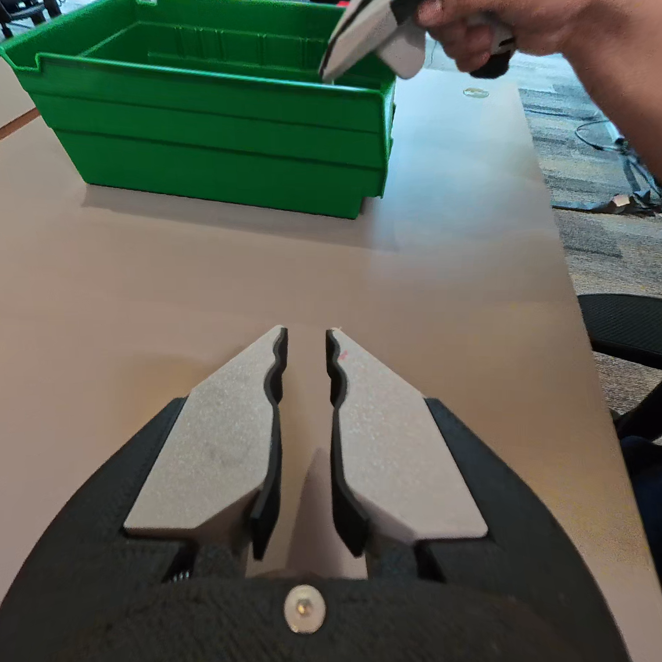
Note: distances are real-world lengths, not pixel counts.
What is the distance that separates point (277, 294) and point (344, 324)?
5.7cm

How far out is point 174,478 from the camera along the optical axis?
68 mm

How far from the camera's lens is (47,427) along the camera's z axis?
186mm

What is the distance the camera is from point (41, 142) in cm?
38.5

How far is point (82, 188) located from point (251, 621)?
410 mm

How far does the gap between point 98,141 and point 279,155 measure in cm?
15.6

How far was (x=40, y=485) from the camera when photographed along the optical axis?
0.17m

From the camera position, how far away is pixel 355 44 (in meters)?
0.28

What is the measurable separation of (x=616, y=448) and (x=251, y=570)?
0.22 metres

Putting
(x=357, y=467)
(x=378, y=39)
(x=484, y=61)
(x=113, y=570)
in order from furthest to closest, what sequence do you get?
(x=484, y=61)
(x=378, y=39)
(x=357, y=467)
(x=113, y=570)

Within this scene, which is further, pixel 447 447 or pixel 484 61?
pixel 484 61

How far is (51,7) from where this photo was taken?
8.207 feet

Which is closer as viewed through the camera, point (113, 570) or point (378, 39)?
point (113, 570)

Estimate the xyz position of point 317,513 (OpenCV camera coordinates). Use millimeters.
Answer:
(-7, 94, 172)

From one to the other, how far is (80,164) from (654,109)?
48.3cm

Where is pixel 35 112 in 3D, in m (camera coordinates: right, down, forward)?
(-0.359, -0.260, 0.432)

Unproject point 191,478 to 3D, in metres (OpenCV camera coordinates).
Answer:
(-0.029, 0.031, 0.069)

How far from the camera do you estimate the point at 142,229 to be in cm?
30.6

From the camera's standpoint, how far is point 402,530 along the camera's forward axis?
0.203 ft

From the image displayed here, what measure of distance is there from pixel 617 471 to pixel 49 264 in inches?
16.05

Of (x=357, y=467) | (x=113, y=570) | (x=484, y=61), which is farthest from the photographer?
(x=484, y=61)

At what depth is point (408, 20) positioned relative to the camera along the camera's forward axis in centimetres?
28.4
